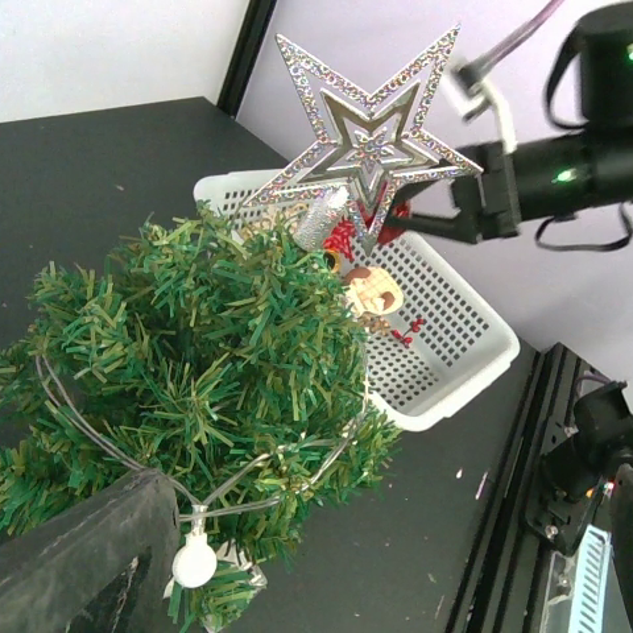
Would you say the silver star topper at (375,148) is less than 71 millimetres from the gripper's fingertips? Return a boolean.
False
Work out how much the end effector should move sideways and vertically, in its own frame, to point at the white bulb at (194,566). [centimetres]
7.3 centimetres left; 8.9 centimetres down.
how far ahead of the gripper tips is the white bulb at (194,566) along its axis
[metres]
0.056 metres.
